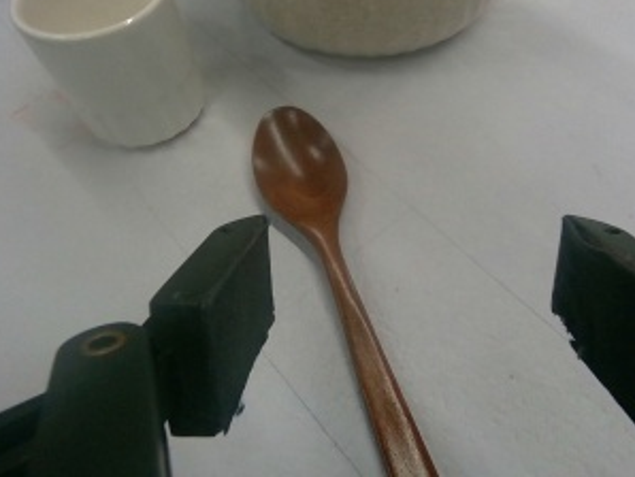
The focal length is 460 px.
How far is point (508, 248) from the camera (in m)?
0.209
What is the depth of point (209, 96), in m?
0.258
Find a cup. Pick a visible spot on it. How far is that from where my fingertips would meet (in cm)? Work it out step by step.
Where the fingertips would meet: pixel (408, 247), depth ≈ 11.2 cm
Cup: pixel (109, 52), depth ≈ 18.7 cm
Forward = object depth - fingertip depth = 18.7 - 11.2 = 7.5 cm
Right of the fingertips ≈ -11.5 cm
Down from the fingertips ≈ -7.5 cm
Total distance = √(forward² + right² + down²) = √(7.5² + (-11.5)² + (-7.5)²) = 15.6 cm
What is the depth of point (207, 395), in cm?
7.0
